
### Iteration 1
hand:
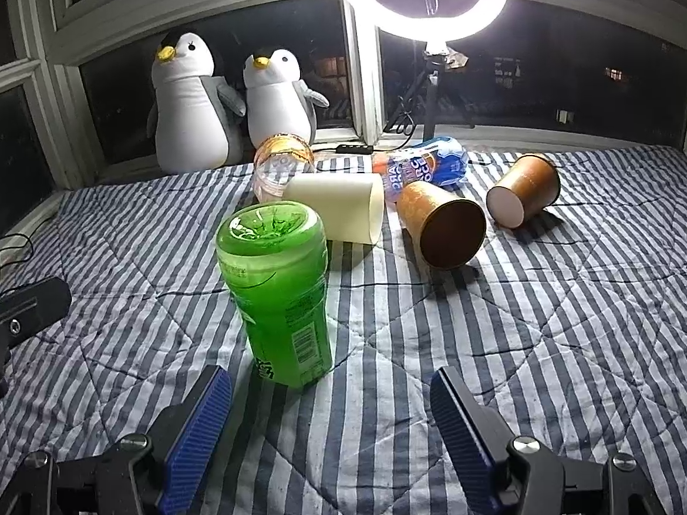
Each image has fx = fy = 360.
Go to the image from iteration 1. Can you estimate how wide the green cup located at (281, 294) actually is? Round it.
Around 6 cm.

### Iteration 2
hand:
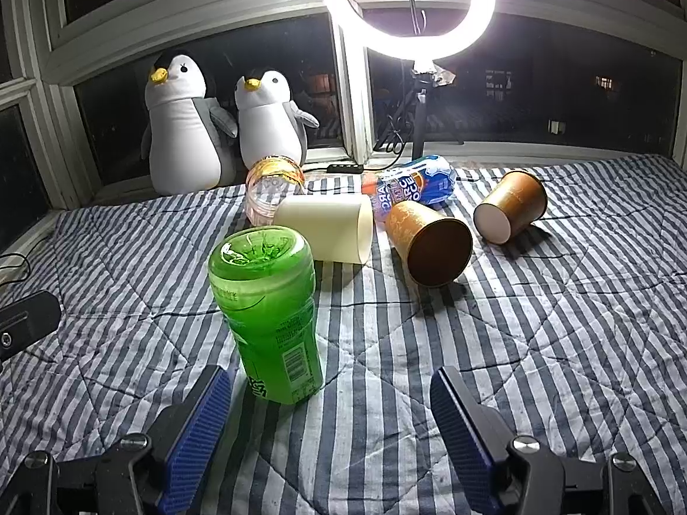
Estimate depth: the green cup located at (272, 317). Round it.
Around 21 cm.
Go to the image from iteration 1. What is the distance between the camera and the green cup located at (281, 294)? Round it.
Around 20 cm.
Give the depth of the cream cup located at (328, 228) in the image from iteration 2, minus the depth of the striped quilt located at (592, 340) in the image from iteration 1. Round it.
12 cm.
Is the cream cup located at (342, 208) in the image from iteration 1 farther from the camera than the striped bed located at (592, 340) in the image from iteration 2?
Yes.
